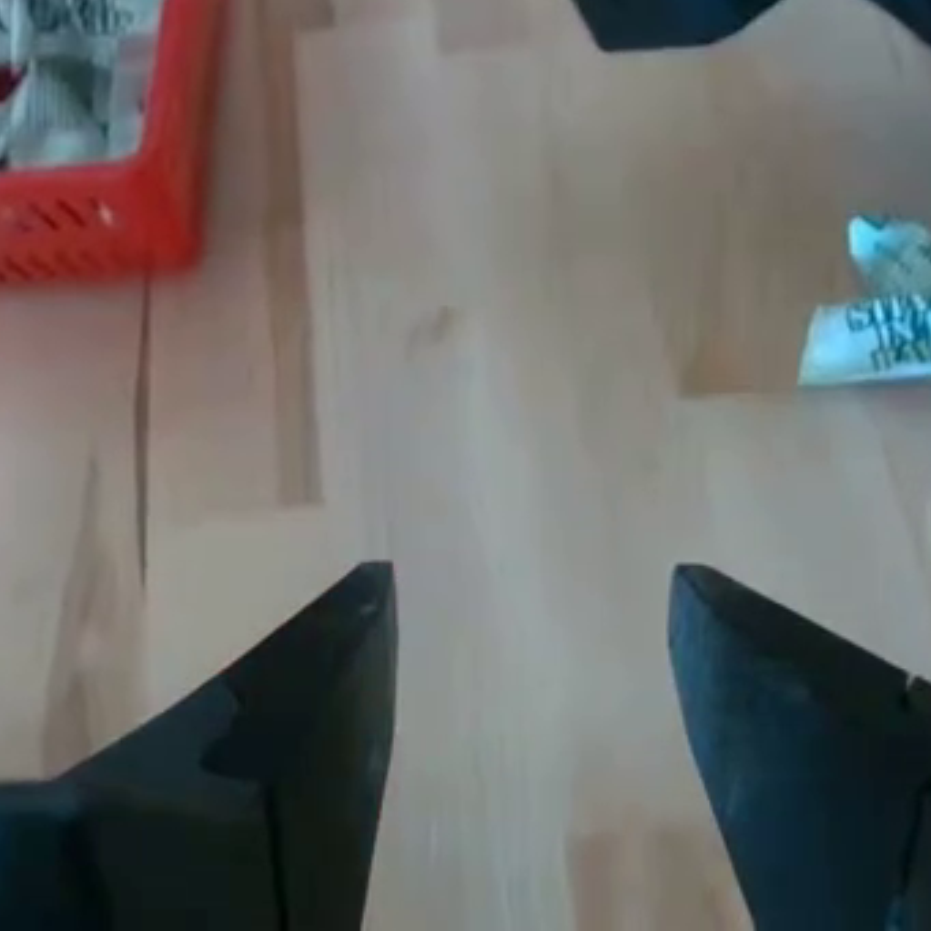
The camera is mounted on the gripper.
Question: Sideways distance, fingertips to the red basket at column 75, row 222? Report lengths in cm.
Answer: left: 9.9

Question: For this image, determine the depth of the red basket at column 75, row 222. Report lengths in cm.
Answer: 20.5

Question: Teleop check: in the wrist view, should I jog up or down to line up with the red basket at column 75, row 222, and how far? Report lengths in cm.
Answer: up: 3.5

